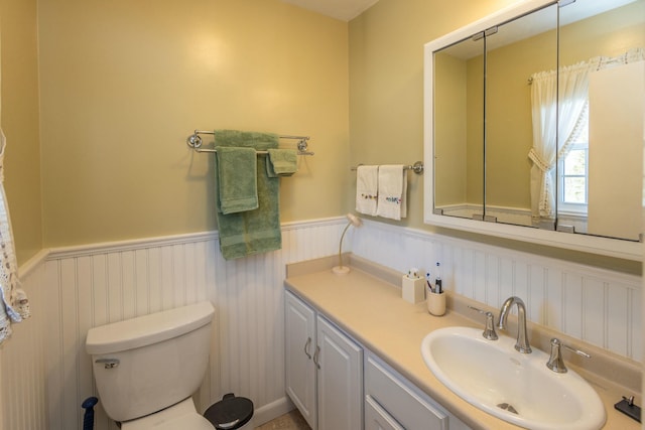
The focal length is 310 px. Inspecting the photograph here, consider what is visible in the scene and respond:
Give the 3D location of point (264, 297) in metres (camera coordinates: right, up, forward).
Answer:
(-0.34, -0.49, 1.83)

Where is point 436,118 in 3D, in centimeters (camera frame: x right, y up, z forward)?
(53, 45, 143)

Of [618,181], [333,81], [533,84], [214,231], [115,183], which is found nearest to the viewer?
[618,181]

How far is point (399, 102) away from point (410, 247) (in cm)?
80

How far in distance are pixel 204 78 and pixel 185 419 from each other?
160cm

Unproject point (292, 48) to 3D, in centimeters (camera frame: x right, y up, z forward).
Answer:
(-18, 100, 185)

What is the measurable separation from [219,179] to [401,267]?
1.09 meters

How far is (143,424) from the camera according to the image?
1310mm

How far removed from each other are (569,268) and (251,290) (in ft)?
4.84

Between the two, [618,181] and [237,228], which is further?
[237,228]

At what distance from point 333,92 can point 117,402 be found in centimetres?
197

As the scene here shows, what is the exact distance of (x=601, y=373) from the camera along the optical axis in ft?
3.19

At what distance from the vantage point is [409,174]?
5.44 feet

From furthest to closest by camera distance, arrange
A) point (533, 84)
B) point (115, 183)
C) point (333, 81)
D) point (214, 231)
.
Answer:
point (333, 81)
point (214, 231)
point (115, 183)
point (533, 84)

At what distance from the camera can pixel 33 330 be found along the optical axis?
114cm

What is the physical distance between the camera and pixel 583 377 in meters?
0.99

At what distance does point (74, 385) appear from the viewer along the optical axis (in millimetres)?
1362

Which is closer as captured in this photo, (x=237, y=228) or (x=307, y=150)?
(x=237, y=228)

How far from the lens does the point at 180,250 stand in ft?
5.18

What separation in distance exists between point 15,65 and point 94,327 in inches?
41.7

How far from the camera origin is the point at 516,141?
117cm

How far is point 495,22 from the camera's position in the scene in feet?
3.84

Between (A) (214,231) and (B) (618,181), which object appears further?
(A) (214,231)
